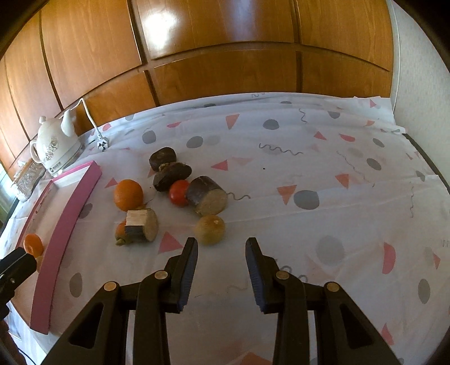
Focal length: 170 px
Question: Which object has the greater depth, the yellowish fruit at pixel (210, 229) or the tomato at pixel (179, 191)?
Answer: tomato

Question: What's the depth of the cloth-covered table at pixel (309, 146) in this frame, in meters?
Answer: 0.24

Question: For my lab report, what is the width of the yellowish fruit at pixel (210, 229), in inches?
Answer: 1

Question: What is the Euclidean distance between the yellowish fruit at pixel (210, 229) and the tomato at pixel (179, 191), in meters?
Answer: 0.06

